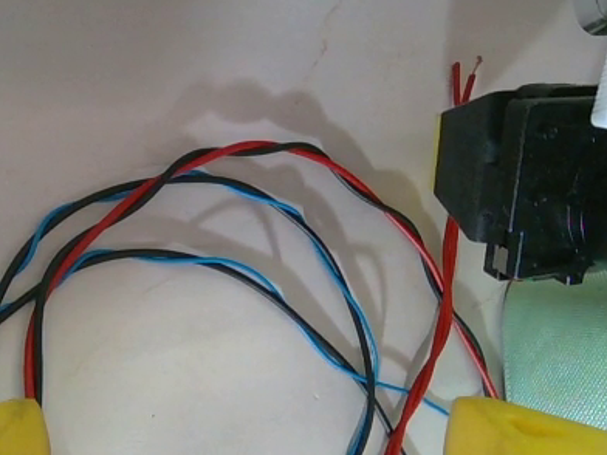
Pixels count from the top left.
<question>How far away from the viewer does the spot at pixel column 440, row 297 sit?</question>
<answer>30.5 cm</answer>
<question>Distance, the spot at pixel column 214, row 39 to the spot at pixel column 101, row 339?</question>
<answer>13.0 cm</answer>
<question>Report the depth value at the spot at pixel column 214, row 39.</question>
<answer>25.1 cm</answer>
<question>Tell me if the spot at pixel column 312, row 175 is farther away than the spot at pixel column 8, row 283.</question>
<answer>Yes</answer>
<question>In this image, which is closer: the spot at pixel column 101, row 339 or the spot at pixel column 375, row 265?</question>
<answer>The spot at pixel column 101, row 339</answer>
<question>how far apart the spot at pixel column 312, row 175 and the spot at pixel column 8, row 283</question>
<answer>13.4 cm</answer>
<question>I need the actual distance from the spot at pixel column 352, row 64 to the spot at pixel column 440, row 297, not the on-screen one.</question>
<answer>12.0 cm</answer>
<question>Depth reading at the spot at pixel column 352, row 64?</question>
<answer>28.7 cm</answer>
